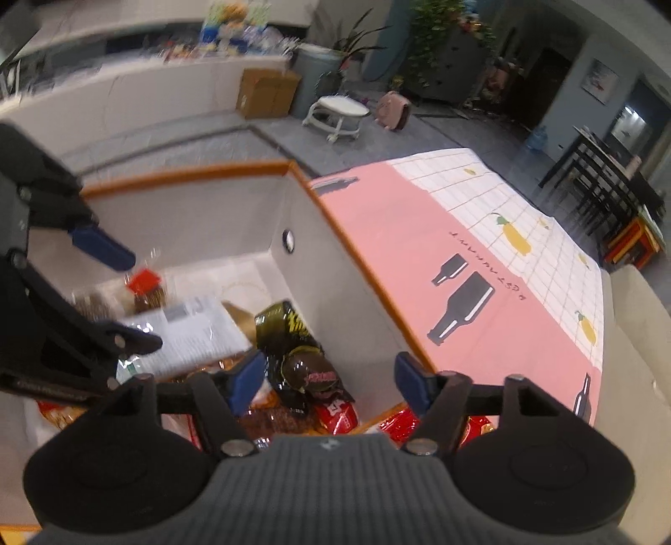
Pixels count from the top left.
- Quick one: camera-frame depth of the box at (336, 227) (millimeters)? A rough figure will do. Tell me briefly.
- The depth is 221mm.
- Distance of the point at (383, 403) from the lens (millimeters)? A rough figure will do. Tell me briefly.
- The point at (383, 403) sits about 203mm away.
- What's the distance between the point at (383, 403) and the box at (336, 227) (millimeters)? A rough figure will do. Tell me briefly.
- 128mm or so.
